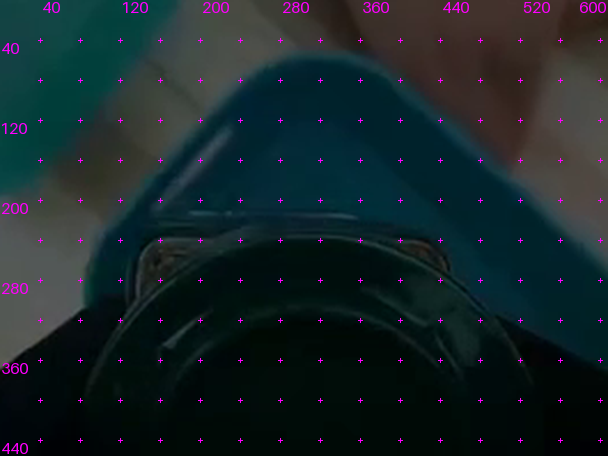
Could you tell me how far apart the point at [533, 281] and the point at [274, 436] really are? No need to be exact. ~0.17 m
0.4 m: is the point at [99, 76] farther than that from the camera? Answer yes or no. no
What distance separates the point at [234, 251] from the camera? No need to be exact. ~0.08 m
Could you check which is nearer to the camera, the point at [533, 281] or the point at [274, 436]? the point at [274, 436]
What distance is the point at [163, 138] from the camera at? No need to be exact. ~0.25 m
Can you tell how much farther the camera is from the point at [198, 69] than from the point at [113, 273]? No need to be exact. ~0.05 m
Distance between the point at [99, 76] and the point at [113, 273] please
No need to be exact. ~0.08 m
